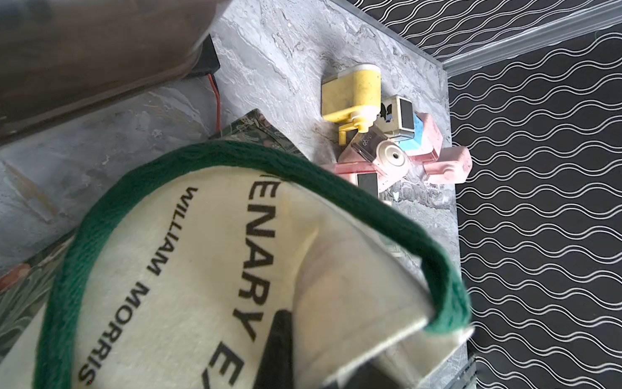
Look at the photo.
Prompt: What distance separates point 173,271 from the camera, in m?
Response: 0.128

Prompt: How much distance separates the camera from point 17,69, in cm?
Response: 7.5

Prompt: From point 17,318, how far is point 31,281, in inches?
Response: 0.9

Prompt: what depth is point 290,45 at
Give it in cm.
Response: 38.4

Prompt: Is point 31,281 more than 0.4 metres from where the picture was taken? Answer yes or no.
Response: no

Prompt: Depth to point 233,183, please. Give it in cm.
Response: 13.6

